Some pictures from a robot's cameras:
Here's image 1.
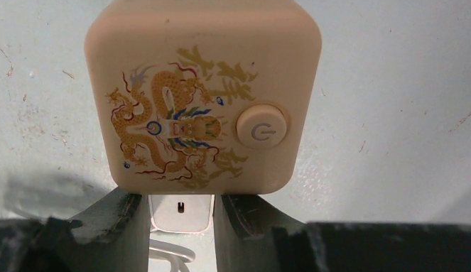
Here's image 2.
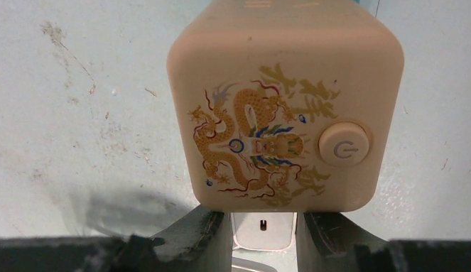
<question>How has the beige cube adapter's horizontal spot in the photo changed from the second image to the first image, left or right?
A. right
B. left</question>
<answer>B</answer>
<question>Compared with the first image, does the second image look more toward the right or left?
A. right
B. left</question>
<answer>B</answer>
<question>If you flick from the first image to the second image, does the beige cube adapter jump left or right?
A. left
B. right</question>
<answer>B</answer>
